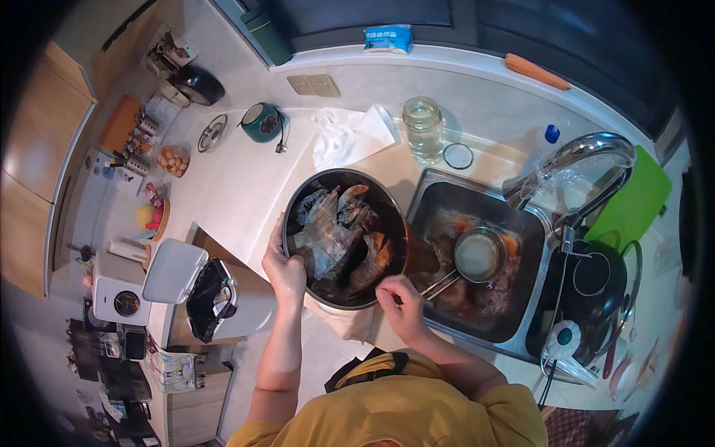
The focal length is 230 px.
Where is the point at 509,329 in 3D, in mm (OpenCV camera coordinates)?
(484, 317, 516)

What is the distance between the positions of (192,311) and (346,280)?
0.988m

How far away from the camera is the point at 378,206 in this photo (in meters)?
0.498

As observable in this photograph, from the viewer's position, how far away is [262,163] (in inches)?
32.90

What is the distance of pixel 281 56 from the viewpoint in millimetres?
540

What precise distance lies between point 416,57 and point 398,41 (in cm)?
5.7

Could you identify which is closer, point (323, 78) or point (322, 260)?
point (322, 260)

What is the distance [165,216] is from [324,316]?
1.212 meters

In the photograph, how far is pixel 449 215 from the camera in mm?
731

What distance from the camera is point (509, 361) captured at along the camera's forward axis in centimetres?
35.7

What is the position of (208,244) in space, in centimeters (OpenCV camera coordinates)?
(-65.7, 9.2, 91.6)

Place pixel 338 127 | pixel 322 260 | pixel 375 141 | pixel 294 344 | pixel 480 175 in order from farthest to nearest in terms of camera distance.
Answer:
1. pixel 338 127
2. pixel 375 141
3. pixel 480 175
4. pixel 322 260
5. pixel 294 344

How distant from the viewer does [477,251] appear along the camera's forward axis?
0.672 m

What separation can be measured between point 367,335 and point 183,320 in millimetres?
1149

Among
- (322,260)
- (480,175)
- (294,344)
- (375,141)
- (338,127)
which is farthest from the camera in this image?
(338,127)

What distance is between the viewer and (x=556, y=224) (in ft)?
1.398

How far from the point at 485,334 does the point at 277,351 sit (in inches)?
23.52

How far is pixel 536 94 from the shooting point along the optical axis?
0.303 m

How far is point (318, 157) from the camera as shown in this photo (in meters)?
0.719

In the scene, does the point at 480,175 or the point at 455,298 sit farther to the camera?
the point at 455,298

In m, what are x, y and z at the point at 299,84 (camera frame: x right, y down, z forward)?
(-0.164, -0.458, 0.633)

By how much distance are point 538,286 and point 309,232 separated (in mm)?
577
